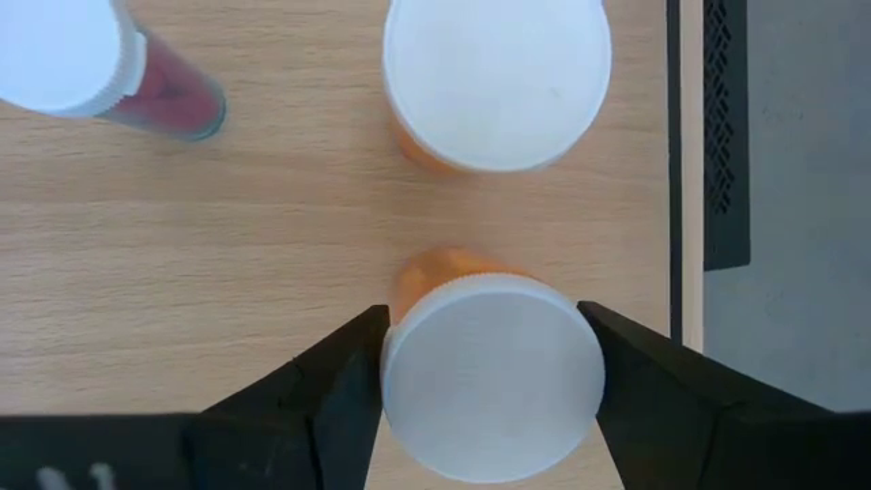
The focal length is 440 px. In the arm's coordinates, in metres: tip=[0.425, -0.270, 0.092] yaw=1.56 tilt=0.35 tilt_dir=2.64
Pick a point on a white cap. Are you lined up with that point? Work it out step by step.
White cap: pixel (493, 379)
Where the gripper would land: (483, 321)
Offset right in the image ≈ -0.006 m (measured parallel to the ground, though from here the point appears right of the landing spot)
Offset up in the image ≈ -0.003 m
Image right, in the arm's axes = (cos(yaw), sin(yaw)) = (cos(1.56), sin(1.56)) = (0.011, 1.000)
Image up, in the arm's axes = (-sin(yaw), cos(yaw)) = (-1.000, 0.011)
Move = offset right * image right + offset up * image up = -0.006 * (0.011, 1.000) + (-0.003) * (-1.000, 0.011) = (0.003, -0.006) m
New position = tip + move = (0.425, -0.270) + (0.003, -0.006) = (0.428, -0.276) m
Distance to move = sqrt(0.003^2 + (-0.006)^2) = 0.007 m
Lined up (within 0.02 m)? 0.007 < 0.02, so yes
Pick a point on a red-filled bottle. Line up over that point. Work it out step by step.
Red-filled bottle: pixel (104, 68)
Where the gripper would land: (483, 321)
Offset right in the image ≈ -0.075 m
Offset up in the image ≈ 0.052 m
Image right, in the arm's axes = (cos(yaw), sin(yaw)) = (cos(1.56), sin(1.56)) = (0.011, 1.000)
Image up, in the arm's axes = (-sin(yaw), cos(yaw)) = (-1.000, 0.011)
Move = offset right * image right + offset up * image up = -0.075 * (0.011, 1.000) + 0.052 * (-1.000, 0.011) = (-0.053, -0.074) m
New position = tip + move = (0.425, -0.270) + (-0.053, -0.074) = (0.372, -0.344) m
Distance to move = sqrt((-0.053)^2 + (-0.074)^2) = 0.091 m
Lined up before moving (within 0.02 m)? 0.091 >= 0.02, so no
